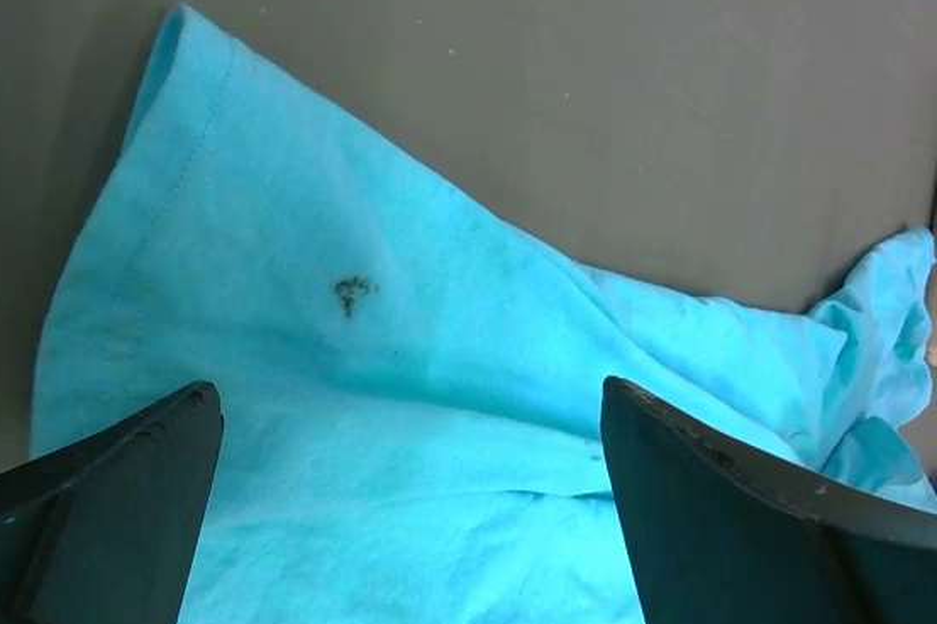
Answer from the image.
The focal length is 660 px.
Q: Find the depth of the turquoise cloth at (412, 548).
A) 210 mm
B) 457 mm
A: A)
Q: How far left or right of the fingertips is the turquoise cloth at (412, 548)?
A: right 2 mm
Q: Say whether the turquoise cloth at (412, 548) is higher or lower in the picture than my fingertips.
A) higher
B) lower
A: B)
